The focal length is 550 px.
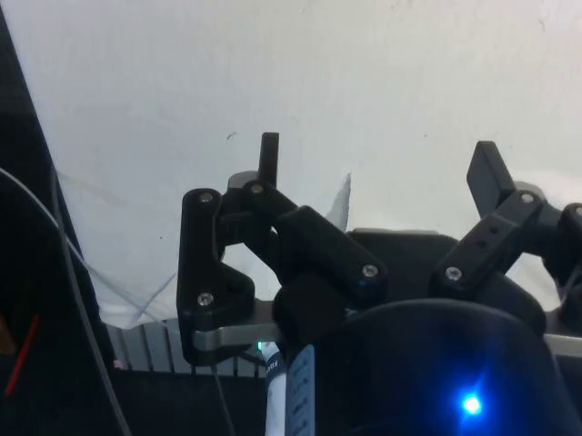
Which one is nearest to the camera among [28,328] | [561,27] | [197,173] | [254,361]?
[561,27]

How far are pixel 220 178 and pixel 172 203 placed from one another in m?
0.082

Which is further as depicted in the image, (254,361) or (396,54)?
(254,361)

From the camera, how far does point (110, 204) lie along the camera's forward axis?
743mm

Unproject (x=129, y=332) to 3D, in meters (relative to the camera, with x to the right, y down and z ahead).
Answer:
(-0.280, 0.181, 0.956)

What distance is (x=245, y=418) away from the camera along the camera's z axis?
3.739ft

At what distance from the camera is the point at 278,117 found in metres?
0.634

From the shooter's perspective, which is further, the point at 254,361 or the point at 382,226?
the point at 254,361

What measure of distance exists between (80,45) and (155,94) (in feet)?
0.292

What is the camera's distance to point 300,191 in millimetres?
710

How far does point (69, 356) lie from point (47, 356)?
0.142 ft

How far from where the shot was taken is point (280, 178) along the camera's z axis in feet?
2.282

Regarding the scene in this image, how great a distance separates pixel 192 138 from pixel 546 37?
395mm

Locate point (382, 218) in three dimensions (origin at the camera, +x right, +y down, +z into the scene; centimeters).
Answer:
(12.0, -1.2, 73.8)

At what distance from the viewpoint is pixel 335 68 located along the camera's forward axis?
58.8 cm

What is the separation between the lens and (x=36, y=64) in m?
0.601

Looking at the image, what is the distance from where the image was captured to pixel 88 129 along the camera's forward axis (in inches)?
25.89

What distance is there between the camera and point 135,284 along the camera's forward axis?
862mm

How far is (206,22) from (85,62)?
0.469 feet

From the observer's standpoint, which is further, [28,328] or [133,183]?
[28,328]

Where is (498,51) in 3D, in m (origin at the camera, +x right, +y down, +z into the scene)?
(0.210, -0.180, 0.568)

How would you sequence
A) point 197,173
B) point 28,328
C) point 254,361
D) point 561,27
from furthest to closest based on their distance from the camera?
point 28,328 → point 254,361 → point 197,173 → point 561,27

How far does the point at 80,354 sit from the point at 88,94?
0.672 meters
